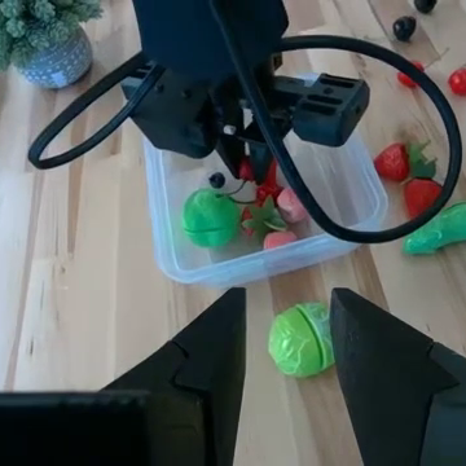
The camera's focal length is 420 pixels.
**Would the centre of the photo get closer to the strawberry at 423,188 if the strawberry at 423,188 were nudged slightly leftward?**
Yes

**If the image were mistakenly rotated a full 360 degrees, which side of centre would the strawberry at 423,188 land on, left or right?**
Right

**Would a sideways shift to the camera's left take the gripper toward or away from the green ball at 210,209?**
Toward

